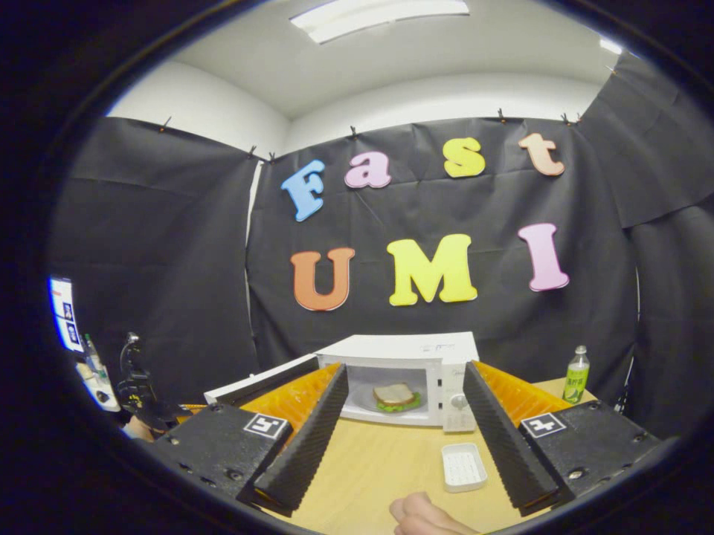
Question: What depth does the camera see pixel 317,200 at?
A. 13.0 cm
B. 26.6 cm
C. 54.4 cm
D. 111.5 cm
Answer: D

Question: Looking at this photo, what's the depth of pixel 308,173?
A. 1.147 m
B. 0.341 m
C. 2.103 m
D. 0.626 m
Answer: A

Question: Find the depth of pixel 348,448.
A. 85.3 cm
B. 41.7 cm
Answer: B

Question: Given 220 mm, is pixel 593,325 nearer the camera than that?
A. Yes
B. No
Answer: B

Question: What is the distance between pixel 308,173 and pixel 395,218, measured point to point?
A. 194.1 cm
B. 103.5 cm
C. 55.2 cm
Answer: C

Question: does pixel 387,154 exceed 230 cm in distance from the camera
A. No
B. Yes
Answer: A

